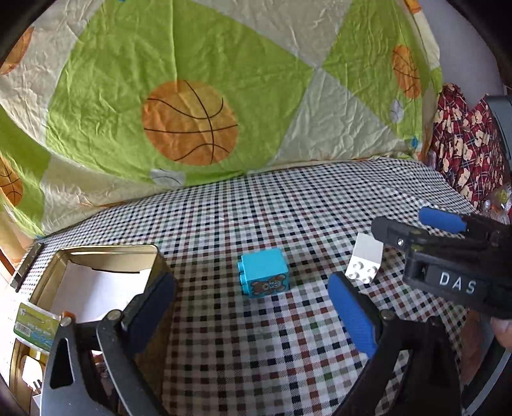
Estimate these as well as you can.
Suppose the image were accidentally flipped top-to-bottom. On which side of centre would the gold box at (127, 259) then be, right or left?
A) right B) left
=> B)
I want a half-size crop that excludes the part of the gold box at (127, 259). Which half do I discard, left or right?
A) right B) left
=> B)
